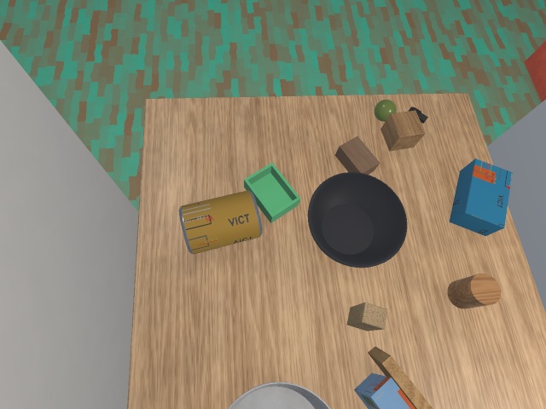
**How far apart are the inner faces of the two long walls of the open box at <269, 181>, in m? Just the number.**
0.048

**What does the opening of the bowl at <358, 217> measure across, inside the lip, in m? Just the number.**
0.146

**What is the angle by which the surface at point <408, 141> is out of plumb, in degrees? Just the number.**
0

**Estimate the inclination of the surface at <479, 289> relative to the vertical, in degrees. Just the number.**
90

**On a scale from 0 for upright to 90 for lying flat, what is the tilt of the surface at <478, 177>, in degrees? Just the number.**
90

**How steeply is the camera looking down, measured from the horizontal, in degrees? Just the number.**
68

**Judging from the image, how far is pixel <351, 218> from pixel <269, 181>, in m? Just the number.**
0.150

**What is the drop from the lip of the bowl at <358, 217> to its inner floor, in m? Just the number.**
0.055

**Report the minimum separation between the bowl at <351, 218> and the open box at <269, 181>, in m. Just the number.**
0.022

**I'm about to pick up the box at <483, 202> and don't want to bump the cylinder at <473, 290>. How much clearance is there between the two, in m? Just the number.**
0.091

